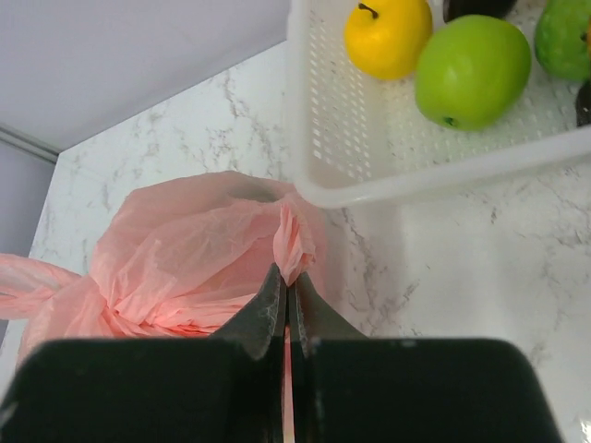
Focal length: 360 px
Q1. I want to know how far point (x=468, y=144) is from the camera. Give it in meters.
A1. 0.306

Q2. how far apart point (x=150, y=270) and point (x=565, y=238)
Give it in meters.
A2. 0.275

Q3. what is distance of point (x=317, y=174) to the camera
Give it in meters.
A3. 0.263

Q4. Let me check the distance from point (x=468, y=144) to point (x=212, y=35). Give it in meters.
A4. 0.390

Q5. Camera-to-point (x=565, y=238) range (meters)?
A5. 0.250

Q6. How much more depth does point (x=212, y=35) have than point (x=234, y=326) (meters)?
A6. 0.426

Q7. Estimate how far point (x=317, y=174) lies from point (x=560, y=113) in the physical scene. Give it in meters.
A7. 0.197

Q8. 0.28 m — is point (x=150, y=270) closer than that to the camera? (yes/no)
A8. yes

